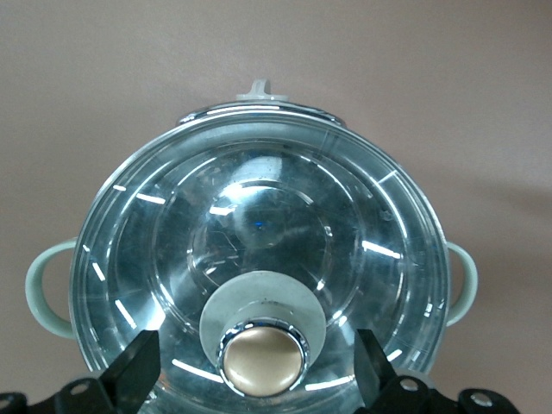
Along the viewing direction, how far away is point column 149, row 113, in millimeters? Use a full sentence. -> The range from the camera to point column 149, row 113 is 316 mm.
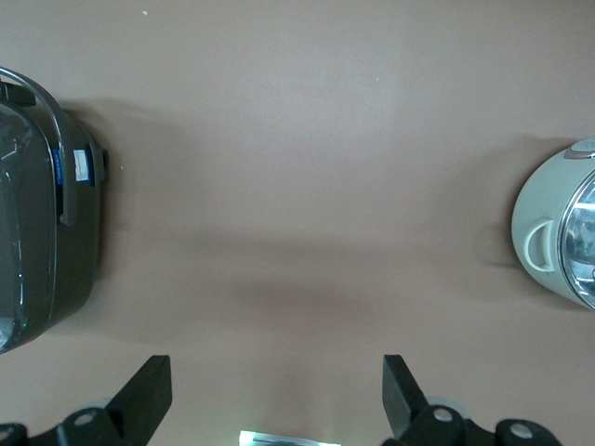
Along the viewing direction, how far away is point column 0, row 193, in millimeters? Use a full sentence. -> The range from the camera to point column 0, row 193 is 425 mm.
